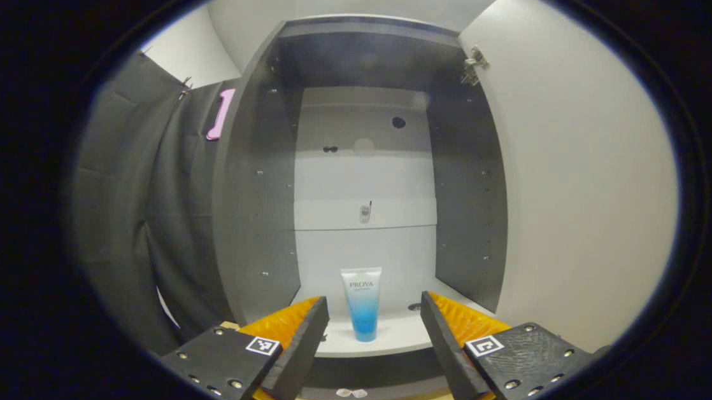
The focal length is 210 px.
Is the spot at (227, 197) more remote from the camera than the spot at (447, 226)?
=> no
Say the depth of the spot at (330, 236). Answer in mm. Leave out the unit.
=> 520
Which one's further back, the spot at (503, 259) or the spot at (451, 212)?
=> spot at (451, 212)
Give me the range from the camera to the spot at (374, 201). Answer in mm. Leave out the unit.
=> 536
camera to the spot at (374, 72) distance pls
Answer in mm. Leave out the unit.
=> 464
